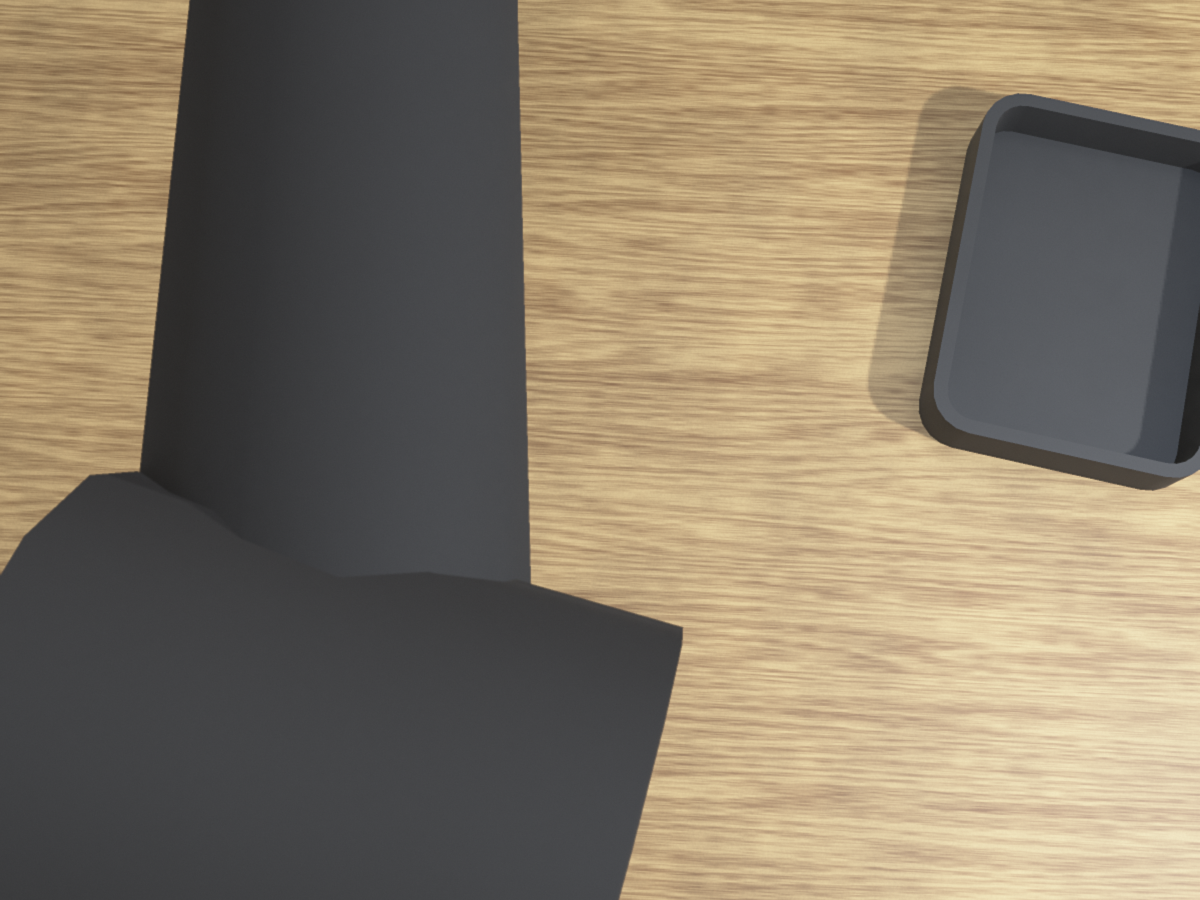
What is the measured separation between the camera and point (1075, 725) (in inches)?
23.75

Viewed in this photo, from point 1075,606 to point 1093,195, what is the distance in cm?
18.2

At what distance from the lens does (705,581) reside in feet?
2.02

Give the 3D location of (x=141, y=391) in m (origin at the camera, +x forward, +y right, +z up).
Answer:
(0.632, -0.197, 0.025)

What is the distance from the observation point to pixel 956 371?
631mm

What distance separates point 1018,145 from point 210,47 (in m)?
0.49

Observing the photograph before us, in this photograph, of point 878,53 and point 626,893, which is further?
point 878,53

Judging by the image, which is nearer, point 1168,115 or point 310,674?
point 310,674

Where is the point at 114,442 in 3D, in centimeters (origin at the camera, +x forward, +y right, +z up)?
(62.7, -20.7, 0.3)

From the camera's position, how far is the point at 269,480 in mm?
190

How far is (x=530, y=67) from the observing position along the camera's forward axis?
664mm

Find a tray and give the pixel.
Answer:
[1072,296]

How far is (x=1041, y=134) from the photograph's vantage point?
2.136 feet

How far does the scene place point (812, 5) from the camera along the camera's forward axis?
67.1 centimetres

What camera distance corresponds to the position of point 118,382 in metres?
0.63

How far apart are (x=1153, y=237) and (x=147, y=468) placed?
1.781 feet

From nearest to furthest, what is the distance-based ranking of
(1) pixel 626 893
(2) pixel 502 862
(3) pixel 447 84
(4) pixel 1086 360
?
(2) pixel 502 862 < (3) pixel 447 84 < (1) pixel 626 893 < (4) pixel 1086 360

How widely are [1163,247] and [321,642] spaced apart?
558 millimetres
